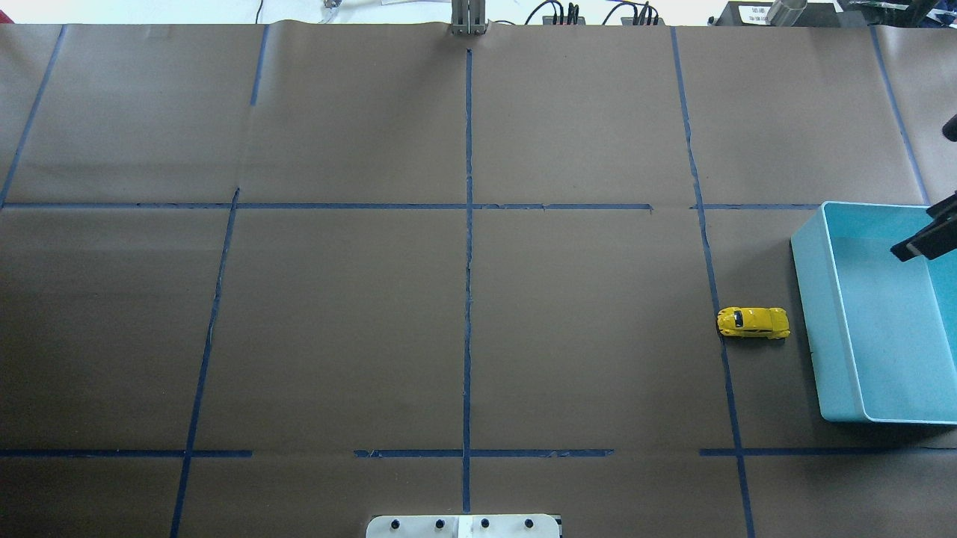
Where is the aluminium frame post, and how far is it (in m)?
(469, 16), 0.990 m
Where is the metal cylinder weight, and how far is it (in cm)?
(780, 13), 107.8 cm
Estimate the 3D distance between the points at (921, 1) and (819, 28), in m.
0.268
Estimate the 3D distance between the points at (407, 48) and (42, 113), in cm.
67.7
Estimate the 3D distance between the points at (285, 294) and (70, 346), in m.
0.328
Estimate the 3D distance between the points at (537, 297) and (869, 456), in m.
0.533
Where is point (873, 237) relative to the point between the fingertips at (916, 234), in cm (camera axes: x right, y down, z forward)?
11.8, -1.0, 22.7
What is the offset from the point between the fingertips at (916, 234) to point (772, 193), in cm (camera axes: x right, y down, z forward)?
-3.0, -8.8, 26.4
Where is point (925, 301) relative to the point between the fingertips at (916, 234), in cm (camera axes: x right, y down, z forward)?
17.9, 9.5, 19.7
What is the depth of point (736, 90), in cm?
98.9
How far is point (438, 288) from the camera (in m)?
0.851
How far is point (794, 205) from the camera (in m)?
0.905
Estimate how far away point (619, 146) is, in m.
0.940
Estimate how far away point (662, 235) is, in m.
0.886
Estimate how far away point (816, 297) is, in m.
0.798
